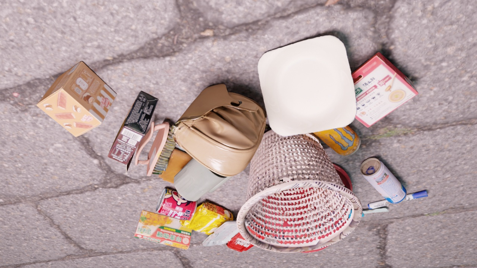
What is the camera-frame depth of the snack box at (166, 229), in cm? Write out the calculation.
Edges: (138, 223), (190, 236)
Physical size across the line of sight ~ 15.6 cm
Size in the image = sqrt((190 - 138)**2 + (236 - 223)**2) = 54 px
Focal length ~ 340 px
Depth = focal length * physical size / size in the image = 340 * 15.6 / 54 = 98.2 cm
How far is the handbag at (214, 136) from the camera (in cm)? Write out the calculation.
Edges: (188, 106), (255, 151)
Physical size across the line of sight ~ 14.6 cm
Size in the image = sqrt((255 - 188)**2 + (151 - 106)**2) = 81 px
Depth = focal length * physical size / size in the image = 340 * 14.6 / 81 = 61.3 cm
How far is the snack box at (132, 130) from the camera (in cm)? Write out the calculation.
Edges: (150, 95), (117, 161)
Physical size across the line of sight ~ 15.2 cm
Size in the image = sqrt((150 - 117)**2 + (161 - 95)**2) = 74 px
Depth = focal length * physical size / size in the image = 340 * 15.2 / 74 = 69.8 cm
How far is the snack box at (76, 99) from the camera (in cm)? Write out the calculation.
Edges: (98, 75), (58, 123)
Physical size across the line of sight ~ 12.0 cm
Size in the image = sqrt((98 - 58)**2 + (123 - 75)**2) = 62 px
Depth = focal length * physical size / size in the image = 340 * 12.0 / 62 = 65.8 cm
